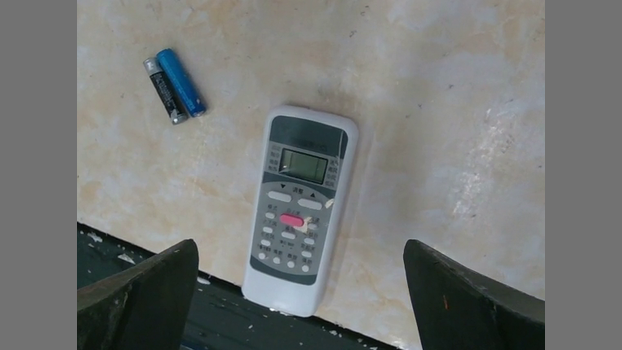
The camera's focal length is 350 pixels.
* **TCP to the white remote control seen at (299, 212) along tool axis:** 5 cm
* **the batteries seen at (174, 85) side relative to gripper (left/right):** Left
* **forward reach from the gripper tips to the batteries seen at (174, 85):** 11 cm
